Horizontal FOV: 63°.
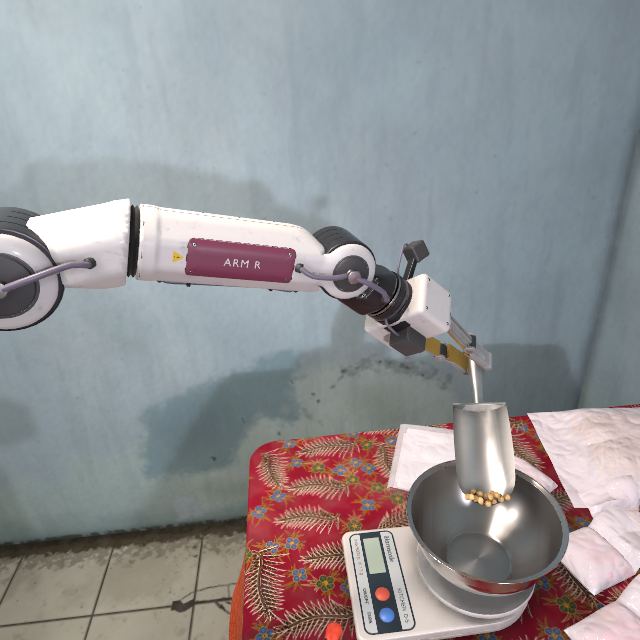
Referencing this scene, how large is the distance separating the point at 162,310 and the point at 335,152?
63.0cm

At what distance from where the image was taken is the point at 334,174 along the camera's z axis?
4.269ft

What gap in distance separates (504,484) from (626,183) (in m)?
1.074

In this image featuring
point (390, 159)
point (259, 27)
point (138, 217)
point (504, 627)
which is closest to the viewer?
point (138, 217)

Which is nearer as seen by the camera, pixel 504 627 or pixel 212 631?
pixel 504 627

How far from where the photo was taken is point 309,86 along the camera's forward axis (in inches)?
47.35

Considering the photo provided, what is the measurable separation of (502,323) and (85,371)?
1.232 meters

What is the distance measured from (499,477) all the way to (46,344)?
1264 millimetres

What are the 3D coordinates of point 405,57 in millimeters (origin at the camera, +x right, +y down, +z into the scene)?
(197, -604, 1193)

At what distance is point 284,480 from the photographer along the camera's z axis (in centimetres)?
91.2

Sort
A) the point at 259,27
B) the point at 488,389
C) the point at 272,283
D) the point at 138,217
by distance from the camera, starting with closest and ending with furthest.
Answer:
the point at 138,217 → the point at 272,283 → the point at 259,27 → the point at 488,389

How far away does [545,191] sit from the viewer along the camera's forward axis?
1.371m

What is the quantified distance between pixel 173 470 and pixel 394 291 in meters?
1.332

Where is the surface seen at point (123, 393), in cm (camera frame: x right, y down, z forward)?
(-58.5, 21.9, 154.3)

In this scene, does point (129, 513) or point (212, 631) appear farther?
point (129, 513)

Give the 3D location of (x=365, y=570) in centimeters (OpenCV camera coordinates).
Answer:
(6.3, 34.9, 72.1)

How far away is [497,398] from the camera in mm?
1679

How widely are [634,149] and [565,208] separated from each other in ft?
0.702

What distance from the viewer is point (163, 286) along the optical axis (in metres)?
1.398

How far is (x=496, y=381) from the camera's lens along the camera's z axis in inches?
64.85

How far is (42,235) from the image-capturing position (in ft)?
1.537

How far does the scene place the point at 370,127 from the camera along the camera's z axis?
1257mm
